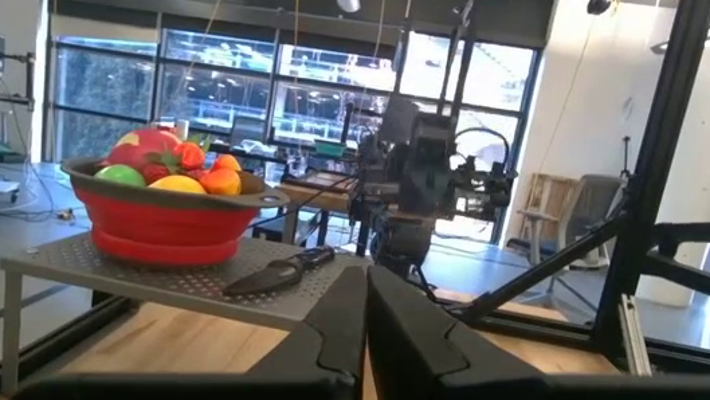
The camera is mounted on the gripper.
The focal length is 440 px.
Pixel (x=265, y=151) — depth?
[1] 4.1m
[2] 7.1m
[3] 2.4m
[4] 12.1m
[1] 4.1m
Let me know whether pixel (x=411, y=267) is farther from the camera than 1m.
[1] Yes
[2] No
[2] No
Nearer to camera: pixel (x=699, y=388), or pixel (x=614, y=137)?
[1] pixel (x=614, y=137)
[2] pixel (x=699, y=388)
[2] pixel (x=699, y=388)
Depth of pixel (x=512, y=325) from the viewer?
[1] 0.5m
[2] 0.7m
[2] 0.7m
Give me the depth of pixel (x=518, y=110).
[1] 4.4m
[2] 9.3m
[1] 4.4m
